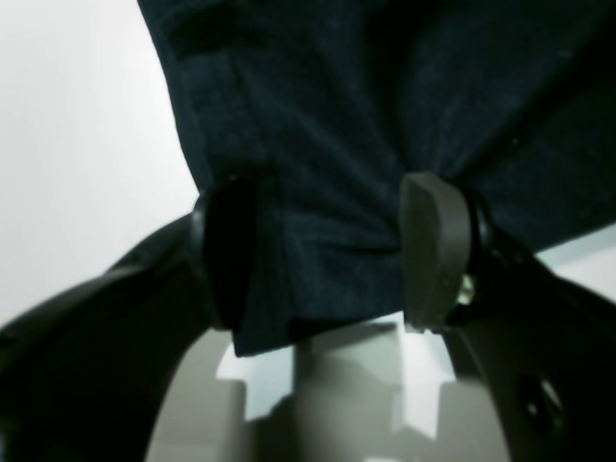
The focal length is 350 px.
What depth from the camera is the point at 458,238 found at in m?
0.070

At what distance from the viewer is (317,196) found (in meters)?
0.116

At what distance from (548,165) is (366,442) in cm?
11.3

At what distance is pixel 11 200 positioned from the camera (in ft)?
0.522

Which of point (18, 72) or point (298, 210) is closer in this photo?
point (298, 210)

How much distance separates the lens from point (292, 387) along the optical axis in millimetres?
126

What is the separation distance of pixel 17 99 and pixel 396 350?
0.195 metres

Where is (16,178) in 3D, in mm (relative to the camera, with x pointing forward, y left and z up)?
(160, 125, 22)

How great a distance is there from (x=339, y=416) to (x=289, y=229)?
6.9 centimetres

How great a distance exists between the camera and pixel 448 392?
116 mm

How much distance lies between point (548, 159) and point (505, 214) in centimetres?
2.4

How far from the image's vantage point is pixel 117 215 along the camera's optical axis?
0.489 ft

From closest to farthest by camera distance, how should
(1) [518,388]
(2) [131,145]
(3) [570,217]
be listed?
(1) [518,388] < (3) [570,217] < (2) [131,145]

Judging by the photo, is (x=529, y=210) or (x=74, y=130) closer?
(x=529, y=210)

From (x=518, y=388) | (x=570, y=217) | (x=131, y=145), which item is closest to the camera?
(x=518, y=388)

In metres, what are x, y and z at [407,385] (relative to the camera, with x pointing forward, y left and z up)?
(0.119, -0.035, -0.054)

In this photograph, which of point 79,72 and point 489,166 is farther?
point 79,72

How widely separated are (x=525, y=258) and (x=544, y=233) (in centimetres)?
5.0

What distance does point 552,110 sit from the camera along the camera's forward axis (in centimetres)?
11.1

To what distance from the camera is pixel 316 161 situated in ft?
0.389

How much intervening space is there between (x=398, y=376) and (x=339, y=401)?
2.3cm

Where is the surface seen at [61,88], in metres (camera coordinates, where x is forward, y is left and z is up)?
(0.162, 0.108, 0.063)

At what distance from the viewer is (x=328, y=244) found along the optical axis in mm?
113
